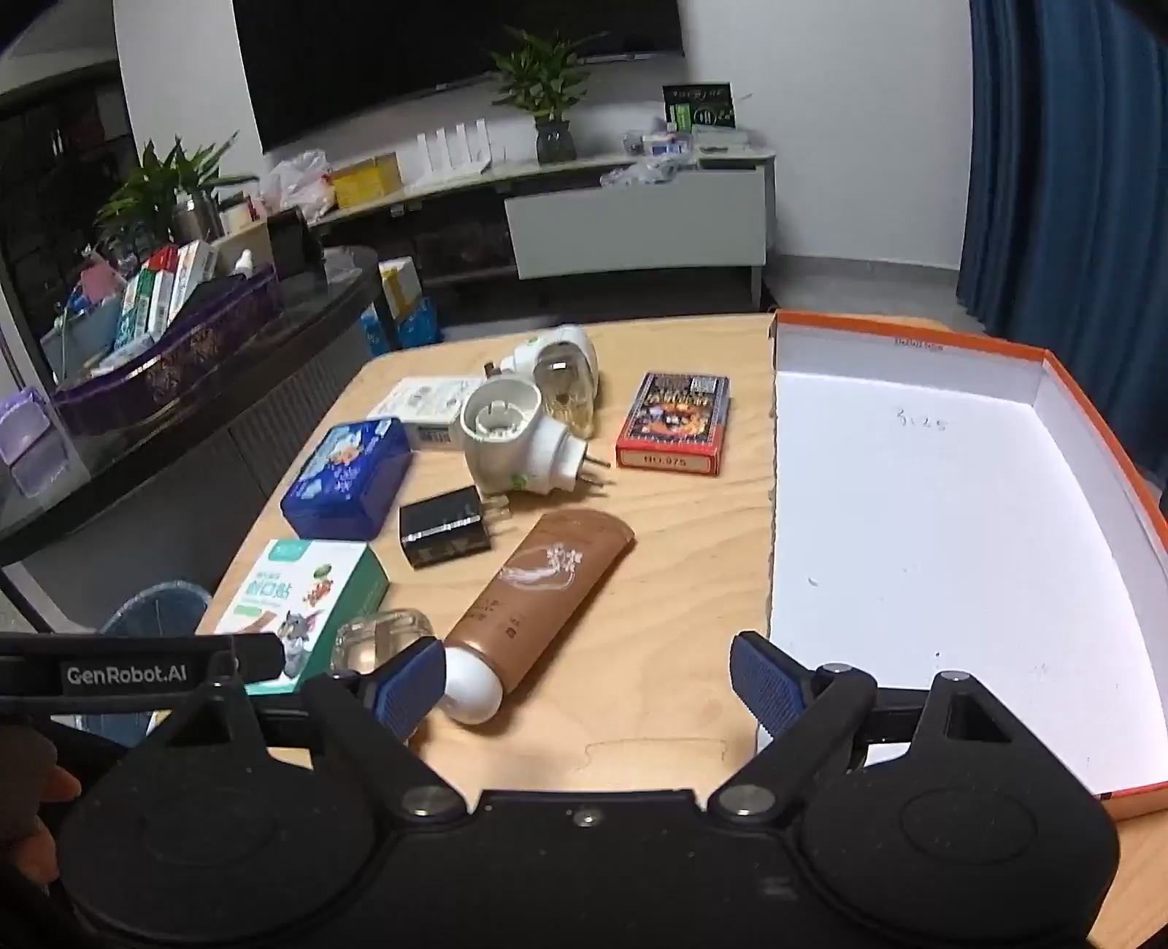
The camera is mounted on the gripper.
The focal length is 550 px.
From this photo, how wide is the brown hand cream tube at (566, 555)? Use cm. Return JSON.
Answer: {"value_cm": 3.6}
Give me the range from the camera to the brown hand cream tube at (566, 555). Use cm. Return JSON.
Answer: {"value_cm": 24.3}
